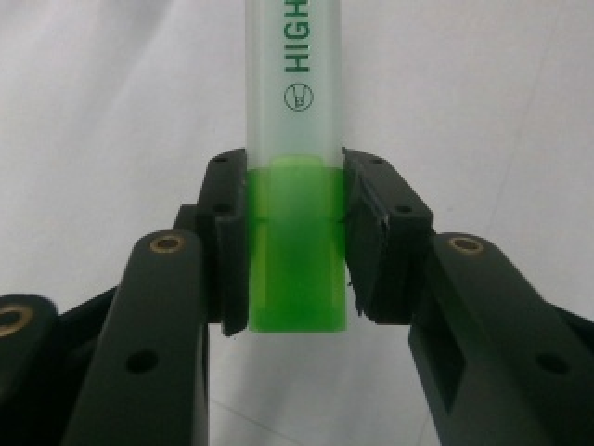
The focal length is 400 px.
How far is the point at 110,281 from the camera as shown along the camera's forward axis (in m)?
0.14

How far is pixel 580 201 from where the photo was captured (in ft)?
0.53

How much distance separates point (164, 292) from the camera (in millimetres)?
63

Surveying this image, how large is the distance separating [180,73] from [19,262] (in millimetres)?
98

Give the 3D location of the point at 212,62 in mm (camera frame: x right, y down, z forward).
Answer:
(-36, -68, 167)

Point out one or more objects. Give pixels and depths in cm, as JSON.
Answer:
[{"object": "frosted barrel", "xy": [294, 71], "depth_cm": 9.4}]

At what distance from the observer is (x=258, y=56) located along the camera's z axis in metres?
0.09

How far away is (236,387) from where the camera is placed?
0.14 m

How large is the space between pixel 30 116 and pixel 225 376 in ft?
0.43

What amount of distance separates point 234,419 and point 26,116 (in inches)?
5.65

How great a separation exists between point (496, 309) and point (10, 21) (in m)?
0.21

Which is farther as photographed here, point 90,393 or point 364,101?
point 364,101

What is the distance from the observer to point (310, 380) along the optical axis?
5.46 inches

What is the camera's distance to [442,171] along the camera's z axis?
16.1cm

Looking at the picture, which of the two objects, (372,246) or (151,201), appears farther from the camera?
(151,201)

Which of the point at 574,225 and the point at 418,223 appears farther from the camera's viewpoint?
the point at 574,225

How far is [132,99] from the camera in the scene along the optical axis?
161 millimetres

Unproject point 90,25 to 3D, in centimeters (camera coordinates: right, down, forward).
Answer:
(-9.0, -8.6, 16.8)
